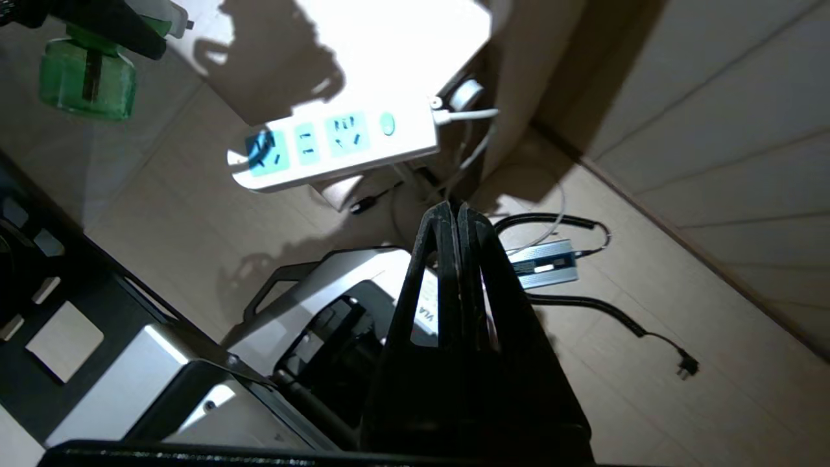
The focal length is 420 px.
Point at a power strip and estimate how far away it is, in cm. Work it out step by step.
Pixel: (338, 141)
Endpoints: (228, 164), (433, 117)
Size in pixels = sqrt((433 - 228)^2 + (164 - 117)^2) = 210 px
True size ≈ 16.2 cm
Distance from the camera = focal length * true size / size in pixels = 420 * 16.2 / 210 = 32.4 cm
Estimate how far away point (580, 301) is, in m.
1.044
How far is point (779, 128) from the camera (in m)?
0.503
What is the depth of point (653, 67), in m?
0.572
